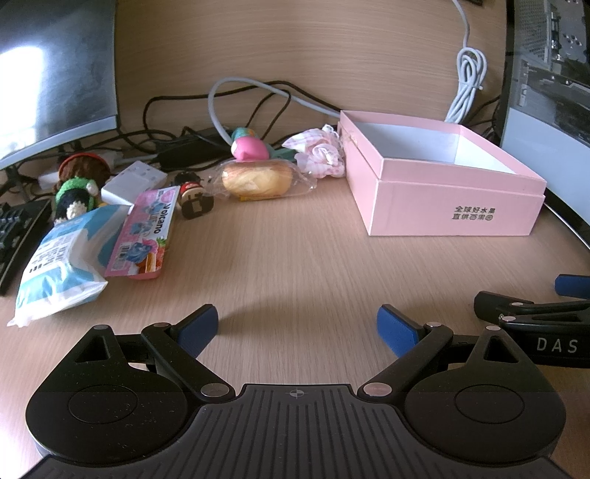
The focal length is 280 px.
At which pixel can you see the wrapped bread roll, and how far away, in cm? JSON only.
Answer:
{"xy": [258, 178], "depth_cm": 24.7}

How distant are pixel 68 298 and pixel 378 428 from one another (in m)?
0.186

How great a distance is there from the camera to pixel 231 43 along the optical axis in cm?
31.2

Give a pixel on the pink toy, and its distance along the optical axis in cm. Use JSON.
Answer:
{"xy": [248, 148], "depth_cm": 30.3}

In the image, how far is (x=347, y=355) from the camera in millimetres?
140

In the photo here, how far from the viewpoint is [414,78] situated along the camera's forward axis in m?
0.348

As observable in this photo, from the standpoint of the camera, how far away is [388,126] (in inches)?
13.44

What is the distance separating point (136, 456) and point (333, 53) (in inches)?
17.44

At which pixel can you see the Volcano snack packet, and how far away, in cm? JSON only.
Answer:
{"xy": [145, 236], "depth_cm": 18.7}

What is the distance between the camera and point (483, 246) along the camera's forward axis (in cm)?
21.3

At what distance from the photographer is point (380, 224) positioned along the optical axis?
217mm

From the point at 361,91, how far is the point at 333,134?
5.15 inches

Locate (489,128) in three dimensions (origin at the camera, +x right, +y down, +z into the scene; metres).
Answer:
(0.322, -0.194, 0.348)

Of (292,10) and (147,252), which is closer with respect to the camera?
(147,252)

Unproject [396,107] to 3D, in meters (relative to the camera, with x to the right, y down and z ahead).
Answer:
(0.159, -0.220, 0.380)

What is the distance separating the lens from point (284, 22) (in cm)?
29.7

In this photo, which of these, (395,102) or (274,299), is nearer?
(274,299)

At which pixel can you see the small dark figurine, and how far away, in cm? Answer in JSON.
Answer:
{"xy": [194, 200], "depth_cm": 24.0}

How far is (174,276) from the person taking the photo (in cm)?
18.7

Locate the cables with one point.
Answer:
(147, 130)

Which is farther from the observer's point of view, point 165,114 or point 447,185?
point 165,114

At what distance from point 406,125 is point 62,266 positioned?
0.414 meters

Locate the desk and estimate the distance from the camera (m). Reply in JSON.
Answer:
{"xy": [295, 266], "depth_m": 0.197}
